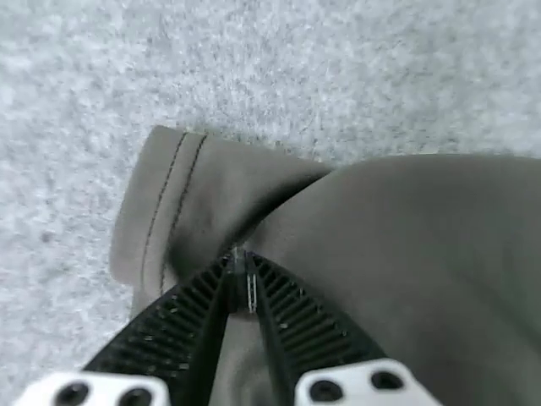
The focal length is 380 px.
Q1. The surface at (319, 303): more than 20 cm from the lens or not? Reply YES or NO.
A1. NO

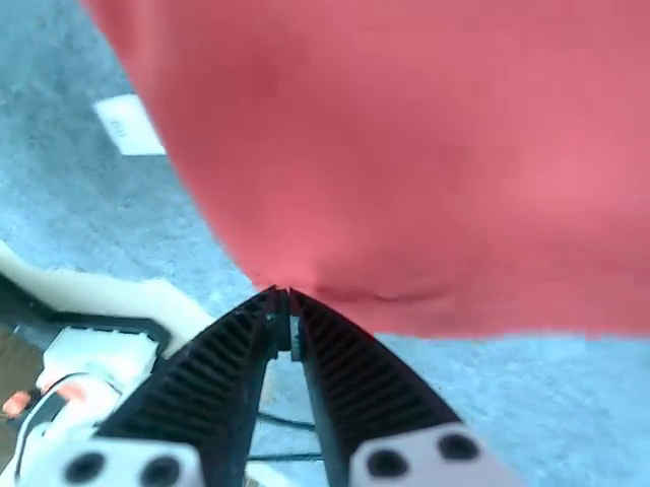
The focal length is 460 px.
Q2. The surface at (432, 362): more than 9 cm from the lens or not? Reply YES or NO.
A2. YES

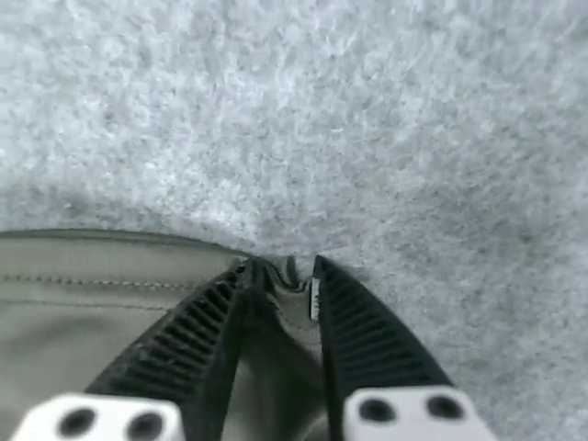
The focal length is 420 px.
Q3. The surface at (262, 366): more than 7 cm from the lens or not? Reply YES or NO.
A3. YES

